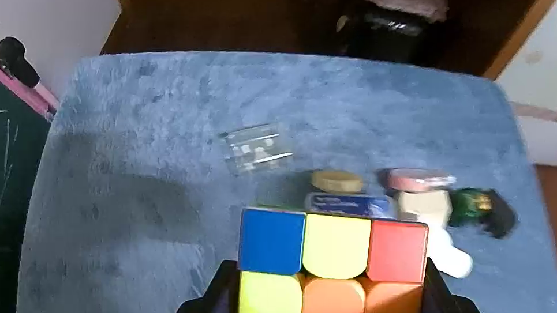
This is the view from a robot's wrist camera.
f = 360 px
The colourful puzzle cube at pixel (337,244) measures 0.7 in across.
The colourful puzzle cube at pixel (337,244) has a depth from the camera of 3.9 in.
